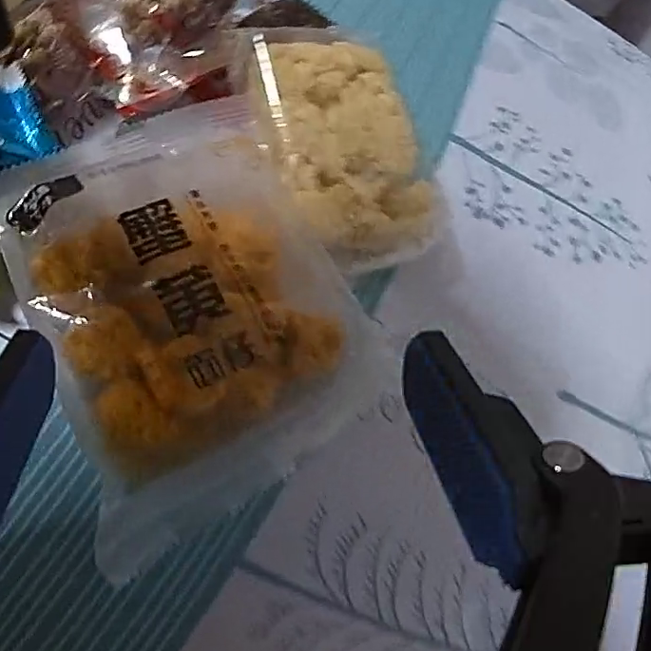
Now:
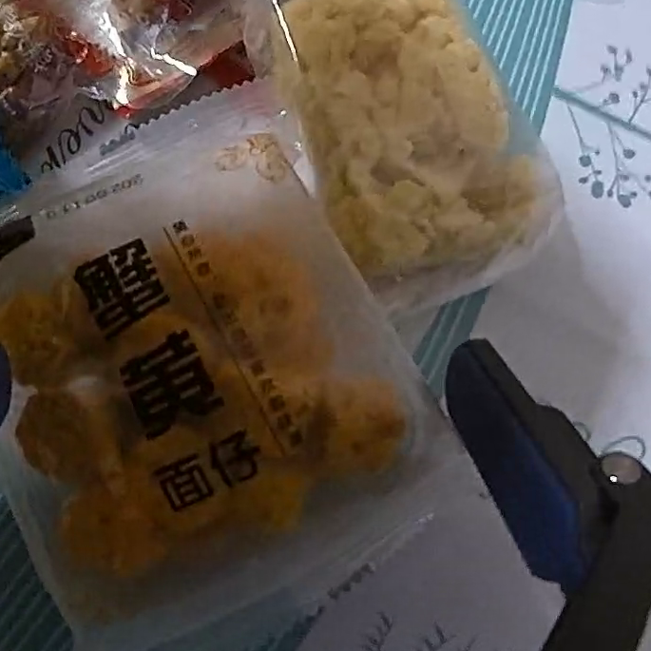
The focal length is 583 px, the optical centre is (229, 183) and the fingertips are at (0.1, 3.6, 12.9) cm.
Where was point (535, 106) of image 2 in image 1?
[436, 146]
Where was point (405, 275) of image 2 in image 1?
[336, 249]
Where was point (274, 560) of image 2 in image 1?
[256, 437]
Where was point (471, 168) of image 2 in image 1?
[385, 184]
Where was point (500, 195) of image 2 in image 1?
[403, 205]
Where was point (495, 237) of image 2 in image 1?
[398, 233]
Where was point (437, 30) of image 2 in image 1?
[372, 83]
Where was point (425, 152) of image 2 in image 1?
[354, 168]
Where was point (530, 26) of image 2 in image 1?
[439, 83]
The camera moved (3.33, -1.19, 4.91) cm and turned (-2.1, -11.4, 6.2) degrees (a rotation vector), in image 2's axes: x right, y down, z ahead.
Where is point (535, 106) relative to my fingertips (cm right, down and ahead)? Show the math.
Match in image 1: (436, 146)
Lens distortion: too large to triangulate
Depth by eye ≈ 18.0 cm
Right of the camera ≈ 10.5 cm
Down from the camera ≈ -2.6 cm
Offset = (right, down, depth) - fingertips = (10.5, -2.6, 18.0) - (0.1, 3.6, 12.9) = (10.4, -6.2, 5.1) cm
Would closing now pinch that exact spot? no
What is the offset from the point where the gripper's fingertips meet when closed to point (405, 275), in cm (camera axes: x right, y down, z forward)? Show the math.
Match in image 1: (336, 249)
Lens distortion: too large to triangulate
Depth by eye ≈ 12.9 cm
Right of the camera ≈ 4.1 cm
Down from the camera ≈ 2.1 cm
Offset = (right, down, depth) - fingertips = (4.1, 2.1, 12.9) - (0.1, 3.6, 12.9) = (4.0, -1.5, 0.0) cm
Would closing now pinch that exact spot? maybe
